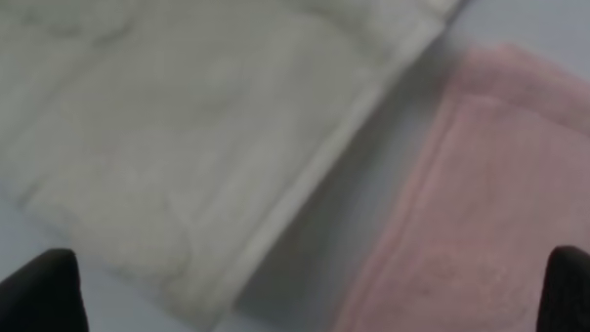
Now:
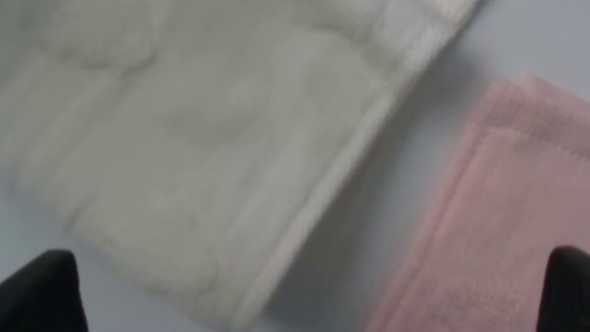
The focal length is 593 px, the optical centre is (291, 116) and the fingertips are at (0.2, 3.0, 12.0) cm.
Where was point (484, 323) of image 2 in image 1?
[465, 293]
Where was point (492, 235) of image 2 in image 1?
[472, 205]
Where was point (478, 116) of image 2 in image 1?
[455, 85]
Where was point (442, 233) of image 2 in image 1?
[422, 203]
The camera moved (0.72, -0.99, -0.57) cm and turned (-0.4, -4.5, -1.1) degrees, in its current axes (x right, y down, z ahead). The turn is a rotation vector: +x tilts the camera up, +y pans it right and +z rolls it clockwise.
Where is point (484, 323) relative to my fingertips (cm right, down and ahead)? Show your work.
Same point in image 1: (465, 293)
Lens distortion: small
Without the rotation = (465, 293) rotated by (0.4, 4.5, 1.1) degrees = (513, 297)
Shift in x = 513 − 484 = 29 px
Pixels from centre = 513 − 291 = 222 px
Depth = (focal length × move right − pixels from centre × move ahead) / shift = (593 × 0.72 − 222 × (-0.57)) / 29 = (426.96 − (-126.54)) / 29 = 553.5 / 29 = 19.1 cm
Right of the camera = (x − centre x) × depth / focal length = (484 − 291) × 19.1 / 593 = 6.2 cm
Down from the camera = (y − centre y) × depth / focal length = (323 − 116) × 19.1 / 593 = 6.7 cm
From the fingertips = (right, down, depth) − fingertips = (6.2, 6.7, 19.1) − (0.2, 3.0, 12.0) = (6.0, 3.7, 7.1) cm
Between the fingers? no
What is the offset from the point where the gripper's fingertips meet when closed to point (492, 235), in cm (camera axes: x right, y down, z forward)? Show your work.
Same point in image 1: (472, 205)
Lens distortion: small
Without the rotation = (472, 205) rotated by (0.4, 4.5, 1.1) degrees = (522, 207)
Shift in x = 522 − 492 = 30 px
Pixels from centre = 522 − 291 = 231 px
Depth = (focal length × move right − pixels from centre × move ahead) / shift = (593 × 0.72 − 231 × (-0.57)) / 30 = (426.96 − (-131.67)) / 30 = 558.63 / 30 = 18.6 cm
Right of the camera = (x − centre x) × depth / focal length = (492 − 291) × 18.6 / 593 = 6.3 cm
Down from the camera = (y − centre y) × depth / focal length = (235 − 116) × 18.6 / 593 = 3.7 cm
From the fingertips = (right, down, depth) − fingertips = (6.3, 3.7, 18.6) − (0.2, 3.0, 12.0) = (6.1, 0.7, 6.6) cm
Between the fingers? no
